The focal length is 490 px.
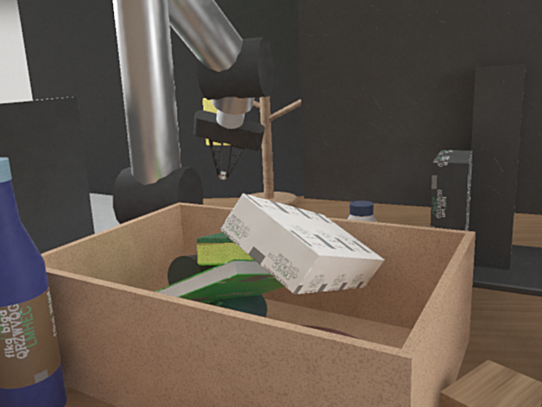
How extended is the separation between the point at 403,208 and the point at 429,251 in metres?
0.546

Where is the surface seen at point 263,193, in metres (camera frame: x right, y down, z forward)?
(-0.018, -0.023, 1.194)

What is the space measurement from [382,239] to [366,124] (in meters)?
0.264

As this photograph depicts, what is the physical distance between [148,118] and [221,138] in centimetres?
27.3

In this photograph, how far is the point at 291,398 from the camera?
342 millimetres

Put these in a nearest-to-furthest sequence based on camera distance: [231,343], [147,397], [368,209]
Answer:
[231,343], [147,397], [368,209]

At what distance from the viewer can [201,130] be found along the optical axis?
0.977 m

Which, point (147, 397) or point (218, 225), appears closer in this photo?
point (147, 397)

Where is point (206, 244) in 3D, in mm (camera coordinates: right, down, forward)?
(-68, 43, 519)

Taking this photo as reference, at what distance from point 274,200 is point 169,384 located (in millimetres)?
743

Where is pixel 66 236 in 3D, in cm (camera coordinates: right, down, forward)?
(-48.6, 7.8, 114.7)

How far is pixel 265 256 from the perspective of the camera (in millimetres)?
388

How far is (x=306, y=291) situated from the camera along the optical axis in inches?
15.54

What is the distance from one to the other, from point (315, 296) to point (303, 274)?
0.249 metres

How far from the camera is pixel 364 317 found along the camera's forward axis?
1.923 feet

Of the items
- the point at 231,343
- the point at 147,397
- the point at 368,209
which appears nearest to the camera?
the point at 231,343

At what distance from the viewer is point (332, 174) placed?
2.640ft

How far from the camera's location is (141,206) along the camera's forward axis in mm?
743

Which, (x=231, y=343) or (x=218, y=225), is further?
(x=218, y=225)

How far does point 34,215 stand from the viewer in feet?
3.316

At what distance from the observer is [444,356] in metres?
0.398

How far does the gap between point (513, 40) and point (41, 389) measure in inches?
26.38
